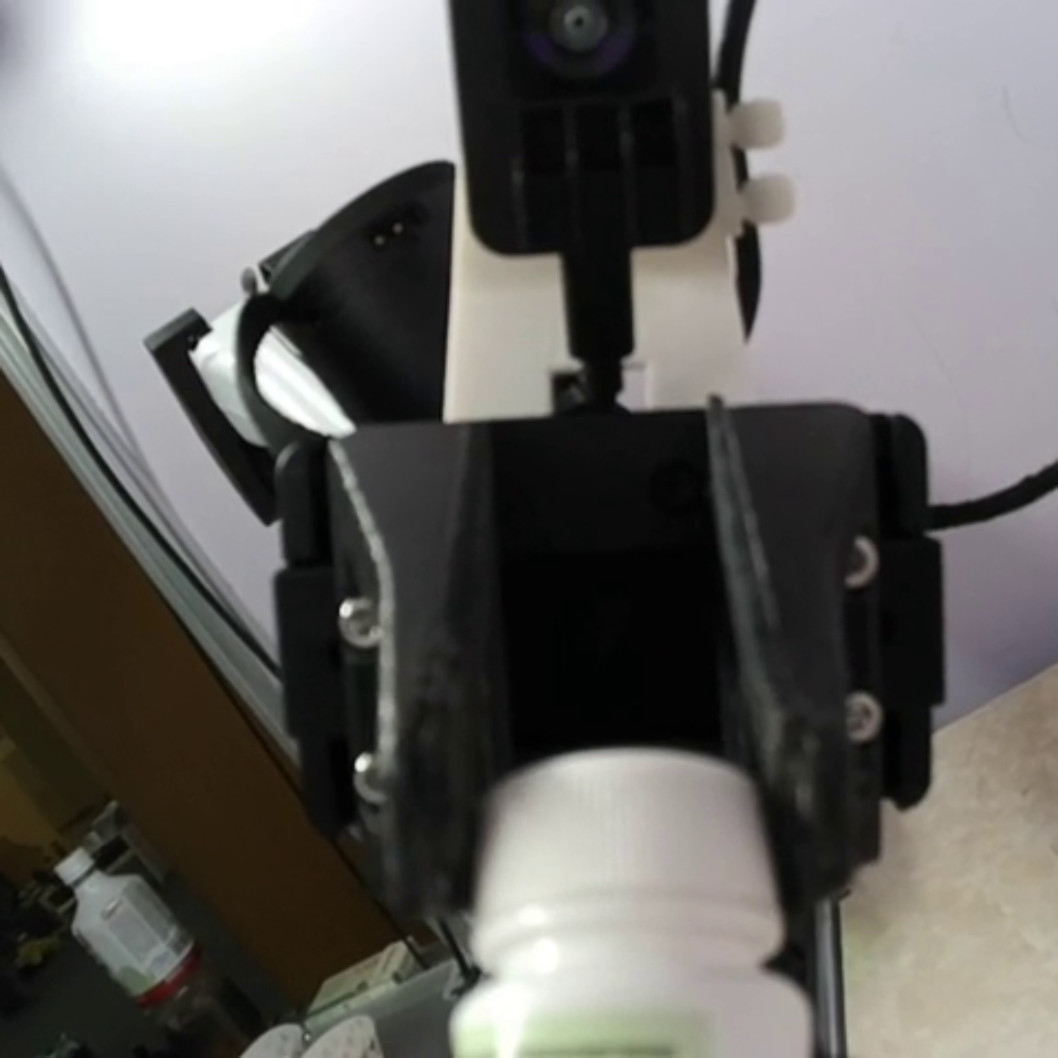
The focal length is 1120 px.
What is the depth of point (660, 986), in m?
0.074
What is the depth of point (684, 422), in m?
0.156
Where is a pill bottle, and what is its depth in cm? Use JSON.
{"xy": [618, 1001], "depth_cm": 7.3}
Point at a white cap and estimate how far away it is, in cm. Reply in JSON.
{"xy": [631, 849], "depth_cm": 8.0}
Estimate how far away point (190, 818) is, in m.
1.488
